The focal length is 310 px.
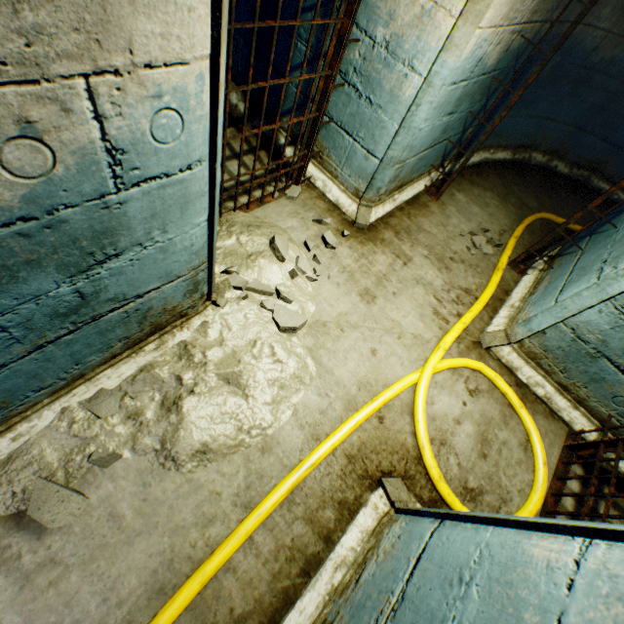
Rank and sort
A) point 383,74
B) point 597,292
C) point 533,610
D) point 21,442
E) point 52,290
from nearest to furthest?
point 533,610
point 52,290
point 21,442
point 597,292
point 383,74

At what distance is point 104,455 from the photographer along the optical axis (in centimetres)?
164

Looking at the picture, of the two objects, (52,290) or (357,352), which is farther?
(357,352)

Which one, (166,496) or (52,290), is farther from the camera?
(166,496)

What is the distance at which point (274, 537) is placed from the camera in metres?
1.73

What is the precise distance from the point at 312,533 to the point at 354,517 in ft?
0.89

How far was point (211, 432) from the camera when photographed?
5.98 ft

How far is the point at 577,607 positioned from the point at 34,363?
1.98 metres

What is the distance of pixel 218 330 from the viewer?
2.07m

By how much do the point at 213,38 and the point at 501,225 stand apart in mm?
4079

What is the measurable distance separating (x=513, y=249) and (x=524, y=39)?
80.2 inches

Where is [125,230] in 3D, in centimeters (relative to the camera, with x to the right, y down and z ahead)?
(-68, -30, 114)

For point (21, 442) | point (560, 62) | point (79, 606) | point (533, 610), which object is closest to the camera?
point (533, 610)

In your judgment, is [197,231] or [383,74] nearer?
[197,231]

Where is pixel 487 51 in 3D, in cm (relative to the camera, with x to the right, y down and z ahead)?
(128, -190, 227)

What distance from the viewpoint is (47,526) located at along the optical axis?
4.90 feet

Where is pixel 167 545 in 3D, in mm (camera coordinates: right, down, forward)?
(-736, 1186, 1585)

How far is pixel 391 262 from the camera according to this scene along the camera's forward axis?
9.98 feet

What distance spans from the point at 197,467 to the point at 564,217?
18.3 feet

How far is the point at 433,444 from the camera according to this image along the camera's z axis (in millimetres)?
2266

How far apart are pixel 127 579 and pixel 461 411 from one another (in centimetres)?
233

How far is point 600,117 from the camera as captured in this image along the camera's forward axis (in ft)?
15.0

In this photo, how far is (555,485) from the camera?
7.73 feet
